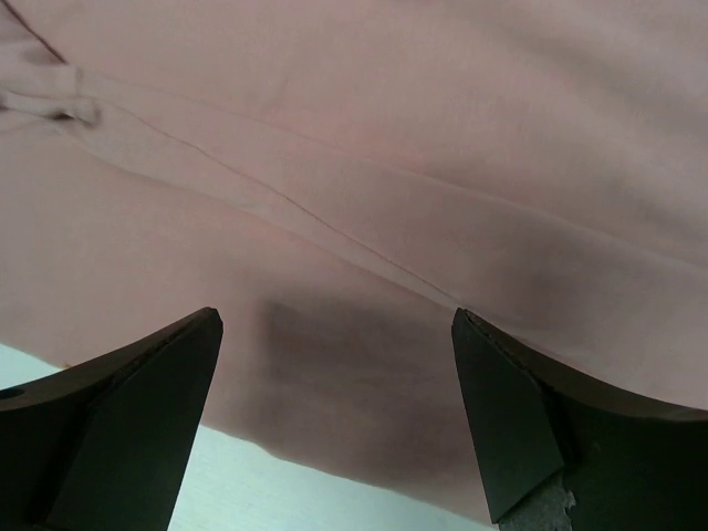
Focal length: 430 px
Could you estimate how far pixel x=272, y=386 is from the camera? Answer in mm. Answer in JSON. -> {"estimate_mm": 196}
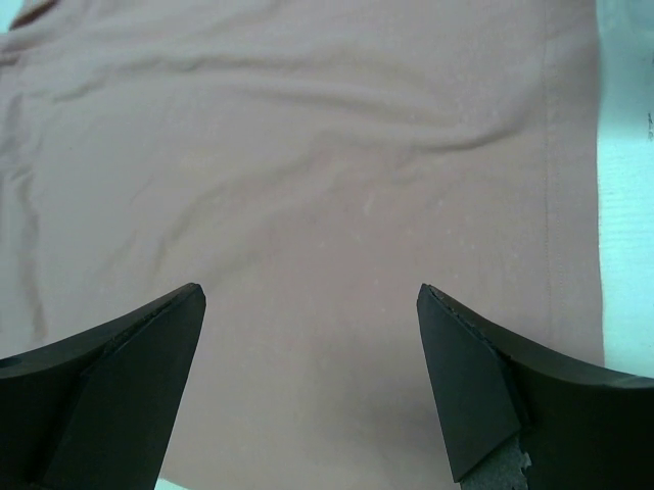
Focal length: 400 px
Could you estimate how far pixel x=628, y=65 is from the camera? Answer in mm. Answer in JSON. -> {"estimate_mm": 218}
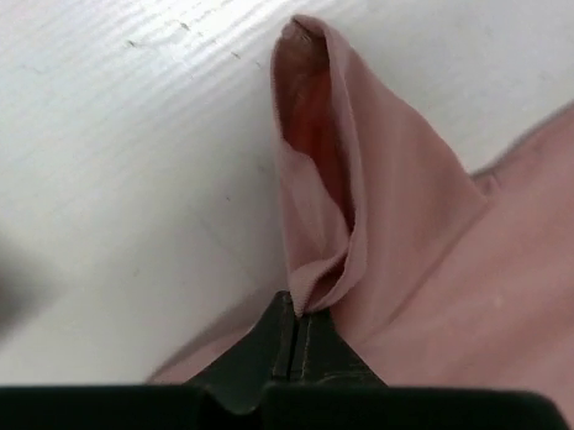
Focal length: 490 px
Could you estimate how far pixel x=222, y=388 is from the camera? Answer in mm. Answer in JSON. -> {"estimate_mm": 77}
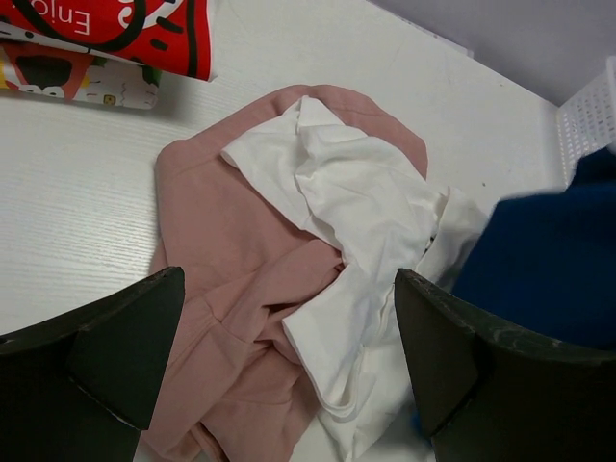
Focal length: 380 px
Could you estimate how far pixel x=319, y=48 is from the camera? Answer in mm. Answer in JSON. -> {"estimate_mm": 450}
